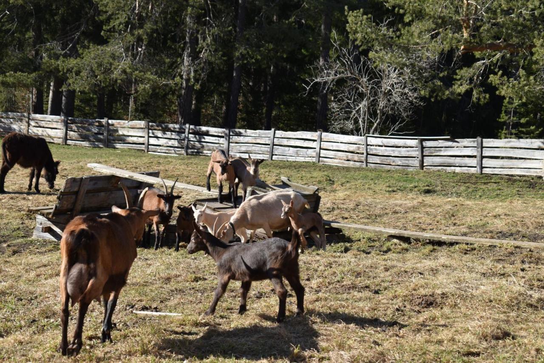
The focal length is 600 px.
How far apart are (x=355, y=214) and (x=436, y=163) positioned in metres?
8.75

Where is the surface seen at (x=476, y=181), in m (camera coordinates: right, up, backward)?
(6.47, 0.01, -18.94)

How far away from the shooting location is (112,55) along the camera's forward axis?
26.5 metres

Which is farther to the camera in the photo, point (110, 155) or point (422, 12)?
point (110, 155)

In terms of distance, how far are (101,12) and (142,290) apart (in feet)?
83.6

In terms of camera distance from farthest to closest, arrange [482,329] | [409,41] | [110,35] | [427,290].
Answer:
[110,35]
[409,41]
[427,290]
[482,329]

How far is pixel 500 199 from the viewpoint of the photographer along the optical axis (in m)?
16.2

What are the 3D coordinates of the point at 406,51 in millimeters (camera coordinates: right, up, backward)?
(4295, 4139, -19062)

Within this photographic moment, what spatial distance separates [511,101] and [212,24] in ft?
50.3

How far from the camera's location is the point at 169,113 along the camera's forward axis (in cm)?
4009

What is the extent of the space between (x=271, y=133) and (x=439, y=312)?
1840 cm

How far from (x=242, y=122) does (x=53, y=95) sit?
1115 centimetres

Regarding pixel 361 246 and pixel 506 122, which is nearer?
pixel 361 246

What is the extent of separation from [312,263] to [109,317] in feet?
12.6

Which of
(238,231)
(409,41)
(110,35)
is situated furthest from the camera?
(110,35)

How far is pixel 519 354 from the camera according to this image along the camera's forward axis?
546cm

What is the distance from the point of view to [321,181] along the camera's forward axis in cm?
1852

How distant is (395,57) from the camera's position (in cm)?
1975

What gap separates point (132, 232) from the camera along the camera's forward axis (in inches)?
252

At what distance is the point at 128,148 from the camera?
1069 inches

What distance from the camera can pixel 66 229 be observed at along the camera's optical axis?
5.67 m

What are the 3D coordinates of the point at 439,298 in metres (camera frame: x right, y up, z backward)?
(1.99, -1.39, -7.12)

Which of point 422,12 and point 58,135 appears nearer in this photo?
point 422,12
